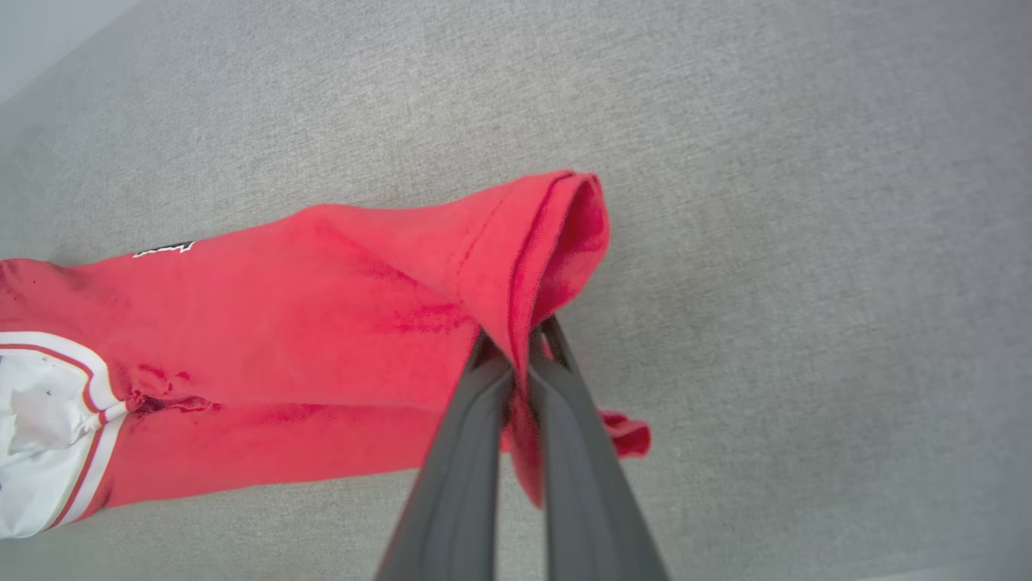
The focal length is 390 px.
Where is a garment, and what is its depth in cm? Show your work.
Location: (242, 357)
Endpoints: (294, 215), (310, 479)
Size in the image = √((310 - 294)² + (479 - 215)²) = 264 px
Physical size ≈ 14.7 cm
Depth = focal length × physical size / size in the image = 390 × 14.7 / 264 = 21.7 cm
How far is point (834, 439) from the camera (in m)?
0.154
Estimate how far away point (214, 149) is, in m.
0.251
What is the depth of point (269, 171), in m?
0.234
